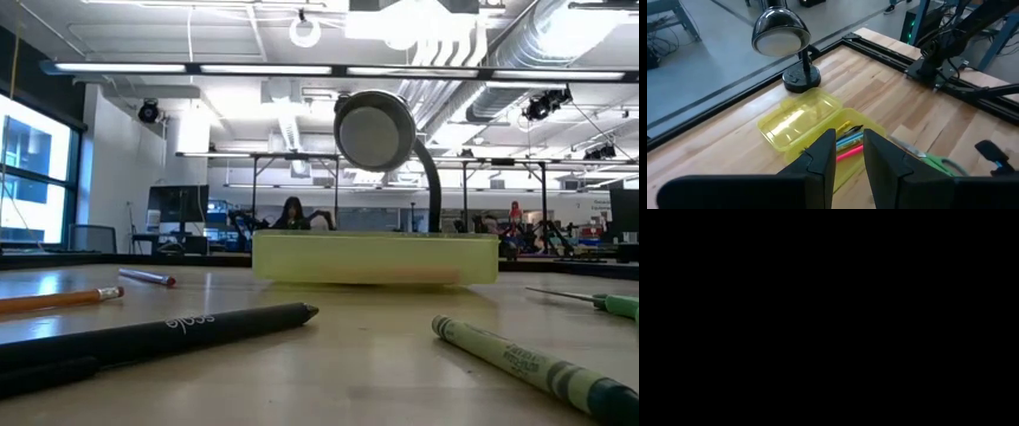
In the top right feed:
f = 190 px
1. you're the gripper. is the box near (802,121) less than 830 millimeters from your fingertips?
yes
